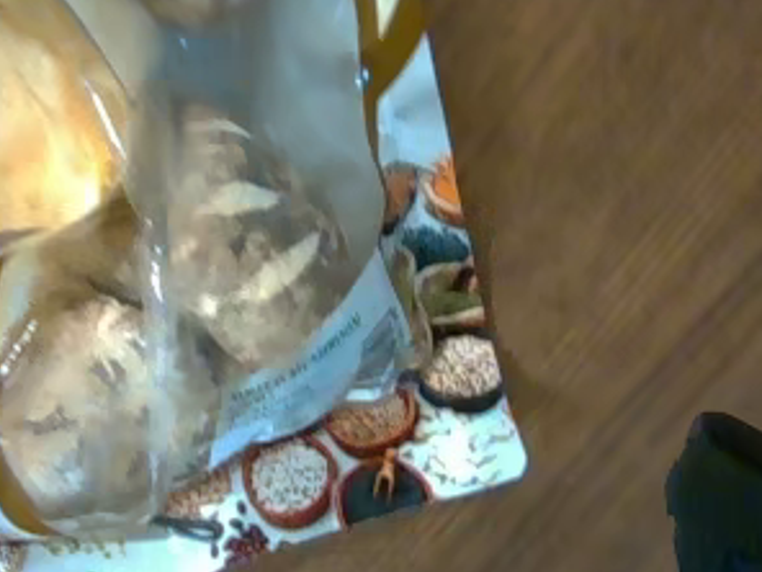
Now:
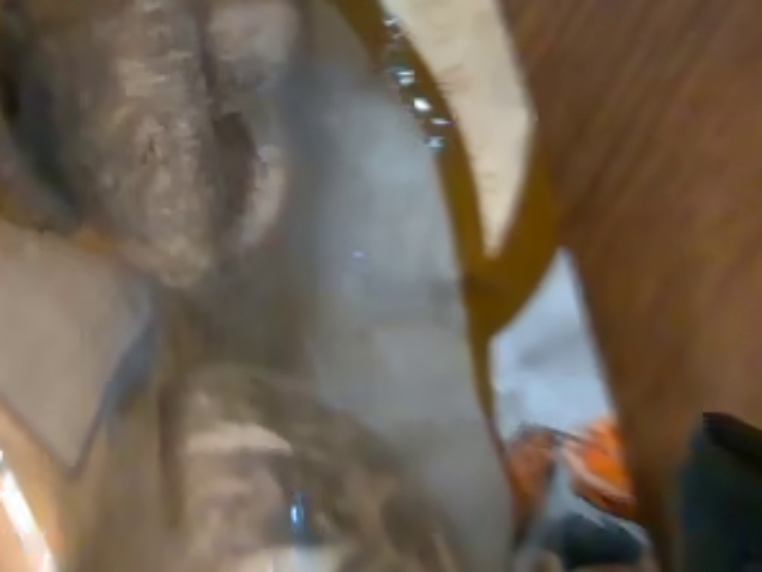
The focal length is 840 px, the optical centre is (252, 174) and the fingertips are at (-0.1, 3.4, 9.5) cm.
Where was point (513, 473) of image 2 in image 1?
[388, 188]
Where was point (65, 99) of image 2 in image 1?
out of view
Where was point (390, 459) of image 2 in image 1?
[308, 177]
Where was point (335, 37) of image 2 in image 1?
out of view
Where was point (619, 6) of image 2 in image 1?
out of view
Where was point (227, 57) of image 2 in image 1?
out of view
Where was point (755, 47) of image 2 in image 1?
out of view
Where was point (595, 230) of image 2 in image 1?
[450, 37]
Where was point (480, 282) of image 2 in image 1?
[372, 57]
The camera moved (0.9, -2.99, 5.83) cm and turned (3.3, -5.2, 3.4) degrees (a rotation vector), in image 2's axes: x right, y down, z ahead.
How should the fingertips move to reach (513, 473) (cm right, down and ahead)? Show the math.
Same point in image 1: (388, 188)
Lens distortion: small
Corrected for the turn = (388, 188) rotated by (-3.3, 5.2, -3.4) degrees = (470, 227)
Disparity in y = 227 − 473 = -246 px
Pixels from centre = 227 − 174 = 53 px
Depth = (focal length × move down − pixels from centre × move ahead) / disparity = (840 × (-2.99) − 53 × 5.83) / (-246) = (-2511.6 − 308.99) / (-246) = -2820.59 / (-246) = 11.5 cm
Right of the camera = (x − centre x) × depth / focal length = (513 − 252) × 11.5 / 840 = 3.6 cm
Down from the camera = (y − centre y) × depth / focal length = (473 − 174) × 11.5 / 840 = 4.1 cm
From the fingertips = (right, down, depth) − fingertips = (3.6, 4.1, 11.5) − (-0.1, 3.4, 9.5) = (3.7, 0.7, 2.0) cm
Between the fingers? maybe
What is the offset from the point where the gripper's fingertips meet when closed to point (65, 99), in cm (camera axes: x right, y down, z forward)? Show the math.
Same point in image 1: out of view, so can't triangulate
Depth by eye ≈ 8.1 cm
Right of the camera = (x − centre x) × depth / focal length = (65 − 252) × 8.1 / 840 = -1.8 cm
Down from the camera = (y − centre y) × depth / focal length = (99 − 174) × 8.1 / 840 = -0.7 cm
From the fingertips = (right, down, depth) − fingertips = (-1.8, -0.7, 8.1) − (-0.1, 3.4, 9.5) = (-1.7, -4.1, -1.4) cm
Between the fingers? no
